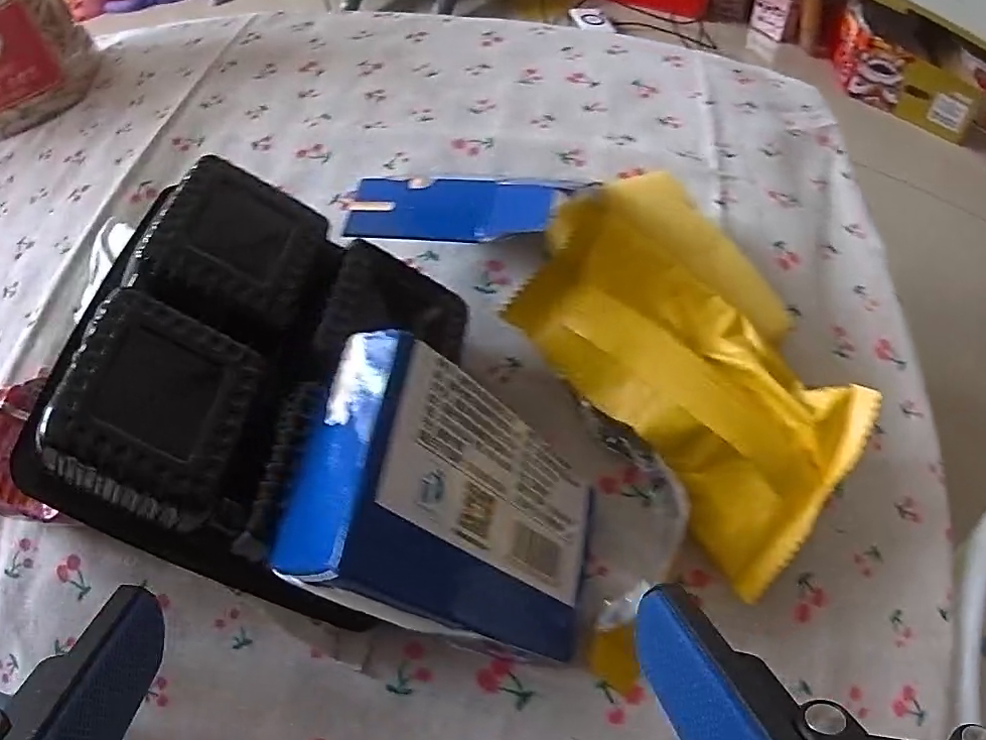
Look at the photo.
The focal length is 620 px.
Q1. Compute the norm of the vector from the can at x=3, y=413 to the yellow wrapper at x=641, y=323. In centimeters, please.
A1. 21.9 cm.

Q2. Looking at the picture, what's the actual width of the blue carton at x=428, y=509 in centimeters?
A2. 5.9 cm.

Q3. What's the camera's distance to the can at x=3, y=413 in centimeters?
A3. 19.2 cm.

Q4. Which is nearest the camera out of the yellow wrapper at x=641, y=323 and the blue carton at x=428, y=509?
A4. The blue carton.

